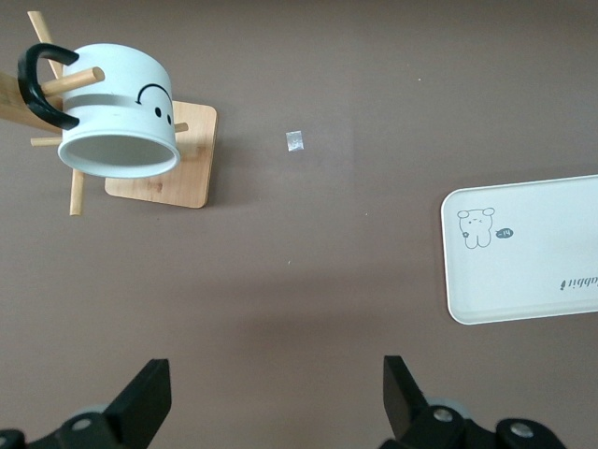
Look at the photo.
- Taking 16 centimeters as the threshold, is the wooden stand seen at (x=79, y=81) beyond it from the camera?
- Yes
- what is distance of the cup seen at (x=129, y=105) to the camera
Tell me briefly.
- Depth: 28.5 centimeters.
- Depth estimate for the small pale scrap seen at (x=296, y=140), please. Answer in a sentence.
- It's 56.9 centimeters away.
